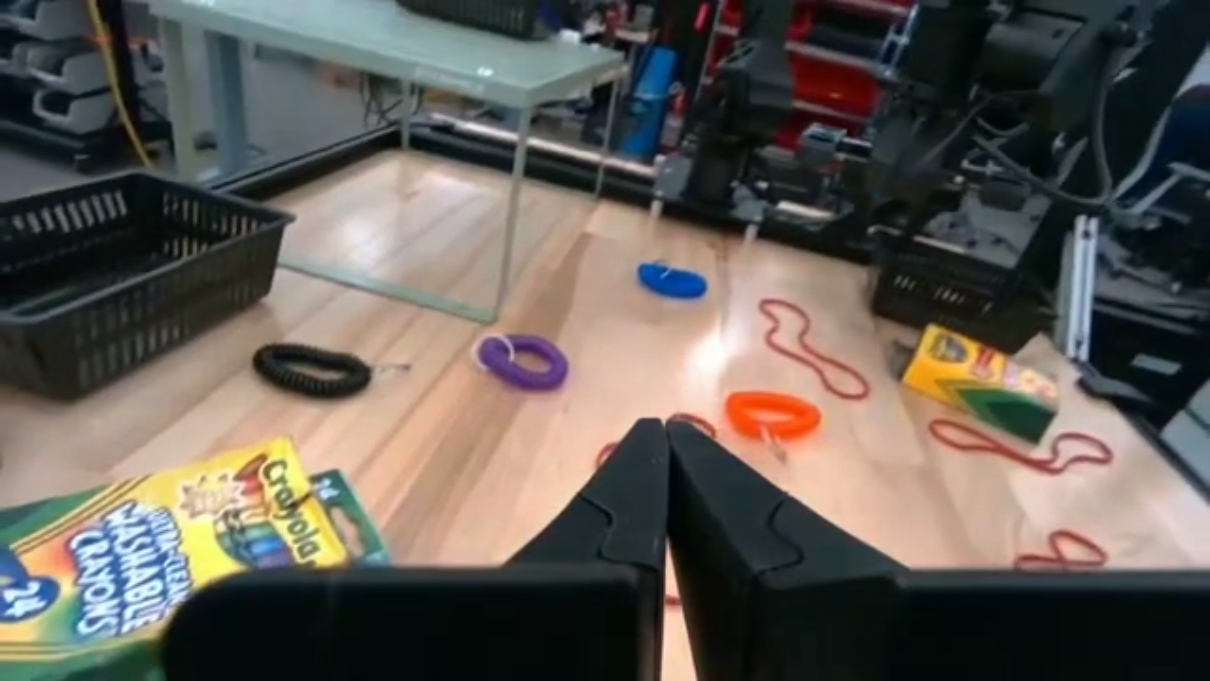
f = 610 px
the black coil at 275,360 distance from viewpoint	33 cm
